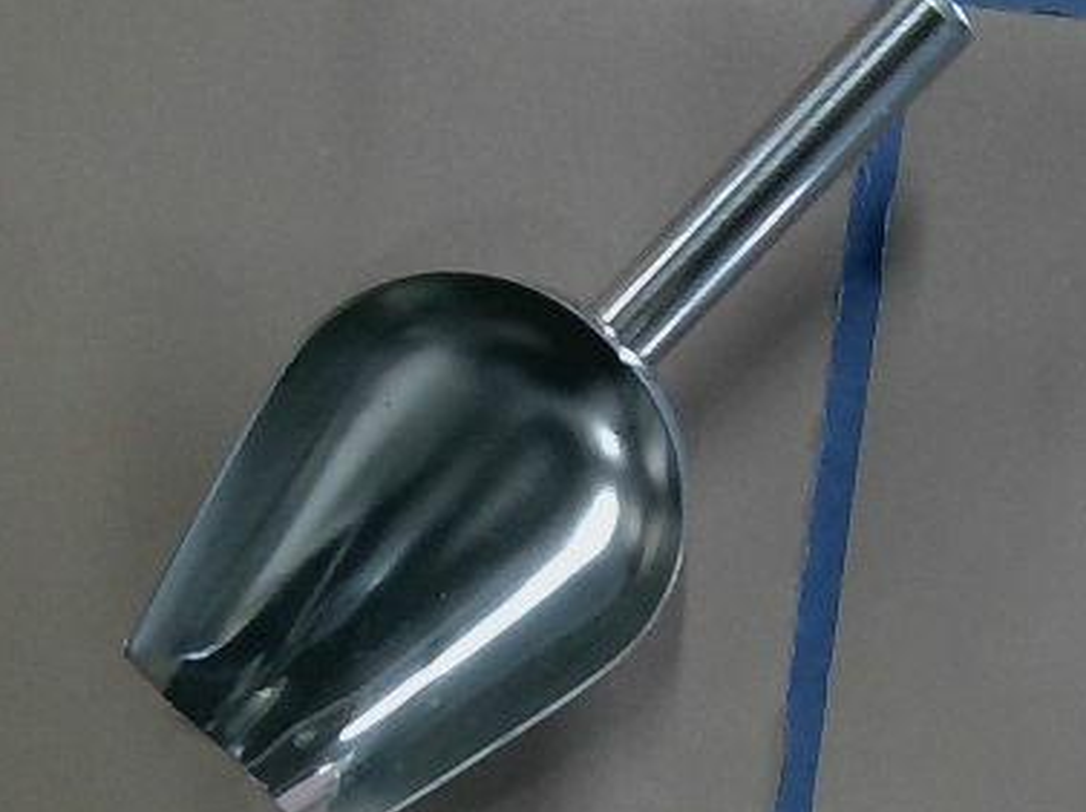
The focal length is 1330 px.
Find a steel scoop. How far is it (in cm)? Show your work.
Location: (433, 548)
Endpoints: (216, 745), (958, 4)
Size in the image = √((958 - 216)² + (745 - 4)²) = 1049 px
Actual size ≈ 22.0 cm
Distance from the camera = focal length × actual size / size in the image = 1330 × 22.0 / 1049 = 27.9 cm
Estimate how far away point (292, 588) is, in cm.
28.6
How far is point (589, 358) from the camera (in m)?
0.269
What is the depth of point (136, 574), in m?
0.309
